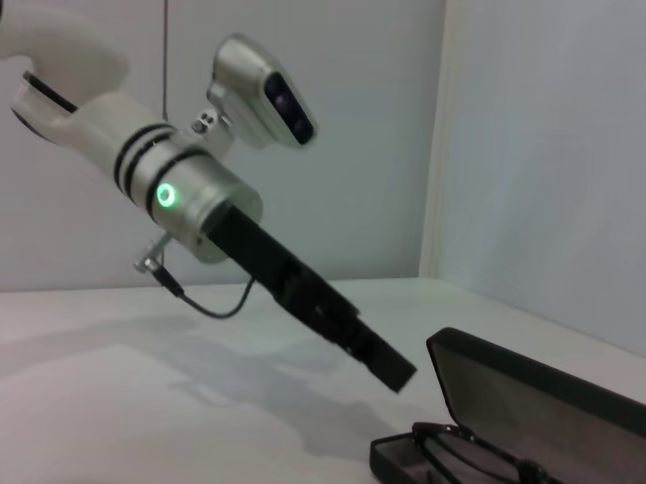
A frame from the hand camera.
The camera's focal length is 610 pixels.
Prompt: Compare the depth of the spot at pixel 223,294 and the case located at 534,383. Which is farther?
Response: The spot at pixel 223,294

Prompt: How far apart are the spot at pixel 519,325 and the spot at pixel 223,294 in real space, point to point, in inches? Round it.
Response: 13 inches

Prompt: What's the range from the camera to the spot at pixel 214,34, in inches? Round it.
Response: 26 inches

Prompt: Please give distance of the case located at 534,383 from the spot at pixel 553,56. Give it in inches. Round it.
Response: 18 inches

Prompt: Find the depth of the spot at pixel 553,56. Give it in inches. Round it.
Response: 25 inches

